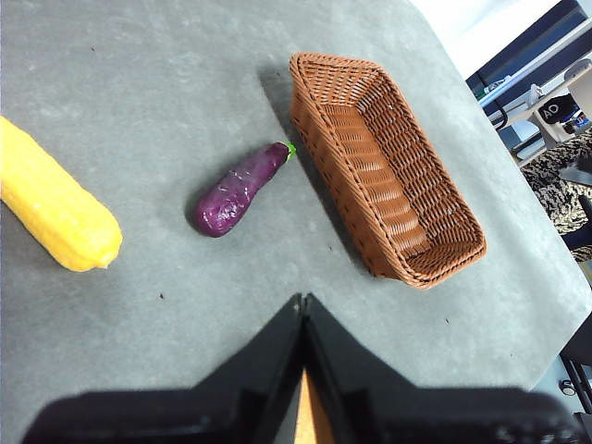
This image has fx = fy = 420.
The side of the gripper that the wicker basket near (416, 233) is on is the right.
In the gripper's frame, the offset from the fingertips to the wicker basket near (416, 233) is 144 millimeters to the right, 128 millimeters down and 380 millimeters forward.
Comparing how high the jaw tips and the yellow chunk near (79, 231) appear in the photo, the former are lower.
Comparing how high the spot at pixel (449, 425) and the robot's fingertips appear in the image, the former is lower.
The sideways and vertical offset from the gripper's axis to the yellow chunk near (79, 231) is 138 millimeters to the left and 25 millimeters down.
